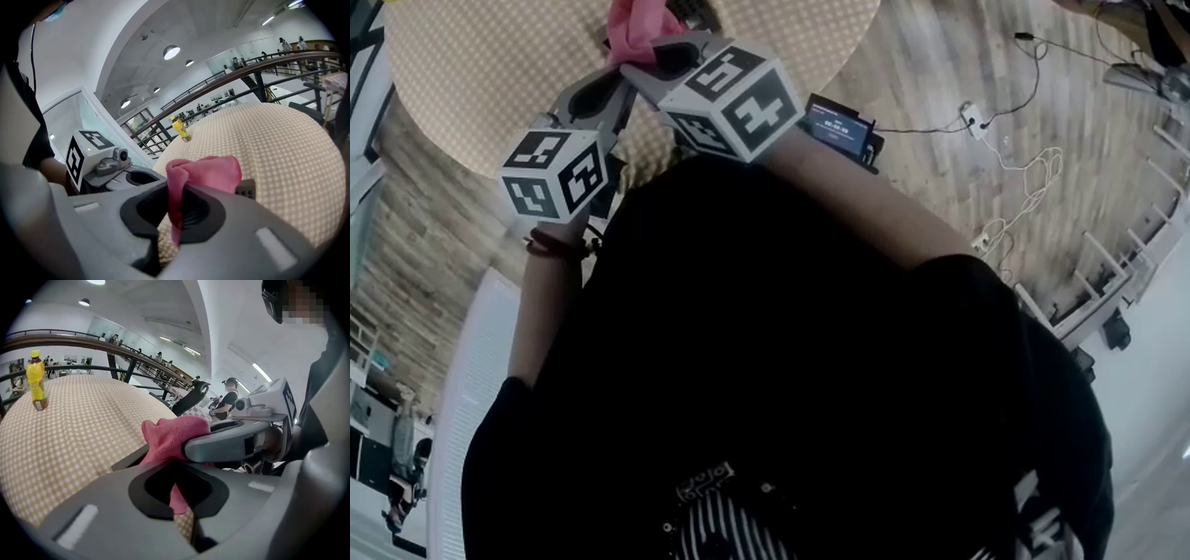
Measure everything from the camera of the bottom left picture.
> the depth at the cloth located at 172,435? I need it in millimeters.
94 millimeters
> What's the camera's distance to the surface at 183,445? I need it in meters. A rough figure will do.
0.09 meters
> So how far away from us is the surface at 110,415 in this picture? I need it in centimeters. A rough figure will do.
31 centimeters
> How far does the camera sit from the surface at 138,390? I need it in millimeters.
634 millimeters
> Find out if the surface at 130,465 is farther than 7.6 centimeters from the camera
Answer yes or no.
Yes
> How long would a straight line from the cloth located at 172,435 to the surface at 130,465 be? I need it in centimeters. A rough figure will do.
12 centimeters
